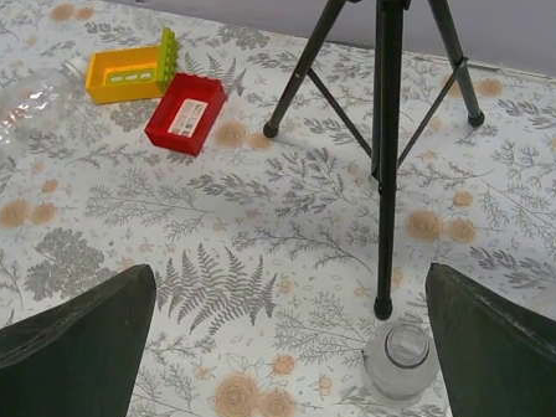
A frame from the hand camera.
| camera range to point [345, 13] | 63 centimeters. |
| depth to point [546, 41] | 56 centimeters. |
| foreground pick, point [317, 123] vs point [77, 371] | Point [77, 371]. |
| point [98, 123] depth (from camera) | 66 centimeters. |
